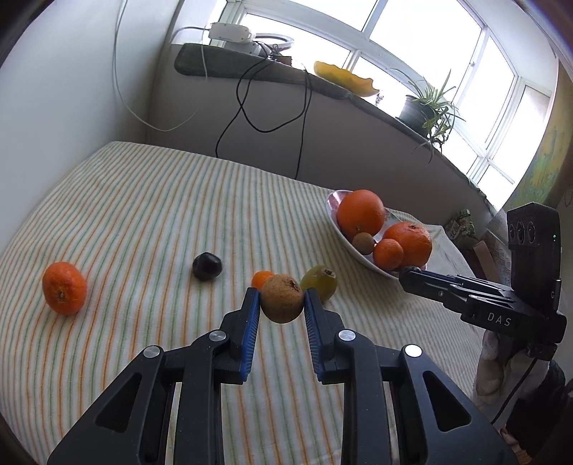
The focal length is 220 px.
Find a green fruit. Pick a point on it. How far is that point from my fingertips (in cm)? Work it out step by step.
Where the fingertips would meet: at (282, 294), depth ≈ 13.1 cm
Green fruit: at (320, 282), depth ≈ 18.8 cm
Ahead = object depth - fingertip depth = 18.8 - 13.1 = 5.7 cm
Right of the fingertips ≈ 3.3 cm
Down from the fingertips ≈ 0.5 cm
Straight-line distance = √(ahead² + right² + down²) = √(5.7² + 3.3² + 0.5²) = 6.6 cm
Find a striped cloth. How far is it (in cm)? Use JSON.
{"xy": [143, 214], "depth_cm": 19.9}
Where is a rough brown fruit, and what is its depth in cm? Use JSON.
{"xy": [282, 298], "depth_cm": 11.0}
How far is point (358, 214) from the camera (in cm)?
25.5
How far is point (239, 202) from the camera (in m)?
0.27
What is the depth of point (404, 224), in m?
0.26
